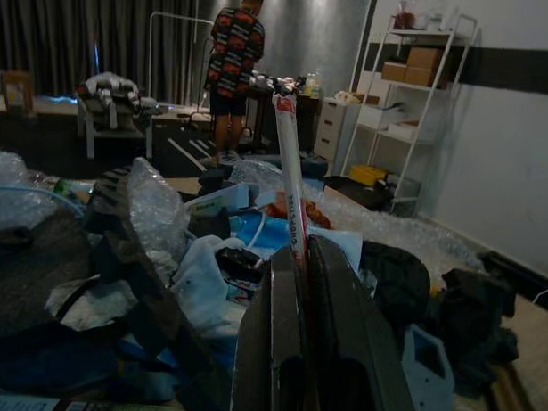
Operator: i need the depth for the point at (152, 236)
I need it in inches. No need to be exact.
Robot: 12 in
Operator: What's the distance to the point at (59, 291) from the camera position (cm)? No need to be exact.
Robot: 26 cm
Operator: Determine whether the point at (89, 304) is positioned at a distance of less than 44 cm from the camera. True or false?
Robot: True
